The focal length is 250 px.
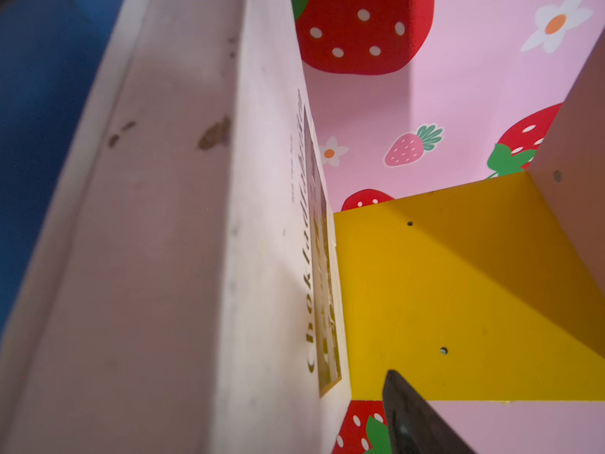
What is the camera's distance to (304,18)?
1.029 feet

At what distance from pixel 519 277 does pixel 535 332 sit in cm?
4.5

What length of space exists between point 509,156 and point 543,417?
0.386 m

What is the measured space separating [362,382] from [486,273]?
0.502ft

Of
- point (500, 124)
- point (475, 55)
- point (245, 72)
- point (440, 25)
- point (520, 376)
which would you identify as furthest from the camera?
point (500, 124)

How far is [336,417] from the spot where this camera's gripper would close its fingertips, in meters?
0.084

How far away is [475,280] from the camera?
0.250m

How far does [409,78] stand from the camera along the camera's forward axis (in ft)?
1.219

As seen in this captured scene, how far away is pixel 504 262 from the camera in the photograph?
0.251 m

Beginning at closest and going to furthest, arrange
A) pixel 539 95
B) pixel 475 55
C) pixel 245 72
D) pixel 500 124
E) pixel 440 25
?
pixel 245 72 → pixel 440 25 → pixel 475 55 → pixel 539 95 → pixel 500 124

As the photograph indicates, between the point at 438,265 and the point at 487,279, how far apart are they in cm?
4.1

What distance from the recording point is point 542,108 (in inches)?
16.24

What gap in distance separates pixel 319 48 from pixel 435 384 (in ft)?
1.220

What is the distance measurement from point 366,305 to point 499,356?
0.112 m

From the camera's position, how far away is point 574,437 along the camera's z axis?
1.149 ft

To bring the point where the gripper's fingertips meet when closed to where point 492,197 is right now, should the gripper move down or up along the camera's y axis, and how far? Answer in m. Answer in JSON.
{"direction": "up", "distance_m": 0.084}

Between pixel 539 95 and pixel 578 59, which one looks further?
pixel 539 95

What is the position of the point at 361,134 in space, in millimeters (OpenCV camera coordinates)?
(97, -143, 438)

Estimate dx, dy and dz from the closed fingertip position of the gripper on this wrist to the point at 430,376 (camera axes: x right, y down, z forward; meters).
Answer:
(0.117, 0.067, 0.131)

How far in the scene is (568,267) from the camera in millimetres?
233

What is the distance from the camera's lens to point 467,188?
0.301 metres

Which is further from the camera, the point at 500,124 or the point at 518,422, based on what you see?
the point at 500,124

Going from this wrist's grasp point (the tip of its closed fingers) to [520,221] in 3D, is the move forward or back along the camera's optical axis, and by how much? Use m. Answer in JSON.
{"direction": "forward", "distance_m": 0.173}

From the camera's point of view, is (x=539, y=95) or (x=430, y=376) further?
(x=539, y=95)

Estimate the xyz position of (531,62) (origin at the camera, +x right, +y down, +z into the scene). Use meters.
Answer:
(0.299, -0.202, 0.363)

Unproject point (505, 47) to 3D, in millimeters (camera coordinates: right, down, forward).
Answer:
(256, -211, 348)

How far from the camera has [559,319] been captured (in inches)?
8.53
